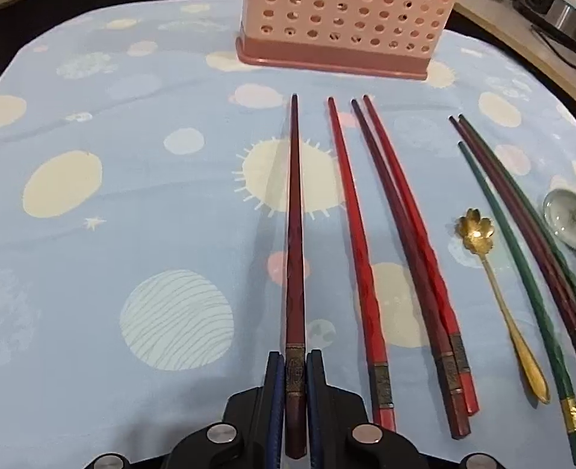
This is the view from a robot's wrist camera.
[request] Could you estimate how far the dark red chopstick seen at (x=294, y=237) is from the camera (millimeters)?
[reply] Approximately 175 mm.
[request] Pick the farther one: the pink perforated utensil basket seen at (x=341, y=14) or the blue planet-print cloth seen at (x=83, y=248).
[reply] The pink perforated utensil basket.
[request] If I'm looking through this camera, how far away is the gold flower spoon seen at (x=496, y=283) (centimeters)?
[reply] Approximately 18.7 cm.
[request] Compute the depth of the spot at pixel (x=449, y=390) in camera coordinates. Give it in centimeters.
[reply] Approximately 14.1 cm.
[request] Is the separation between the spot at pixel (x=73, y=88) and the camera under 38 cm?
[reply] Yep.
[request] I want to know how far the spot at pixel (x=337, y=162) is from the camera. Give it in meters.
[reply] Approximately 0.226 m.
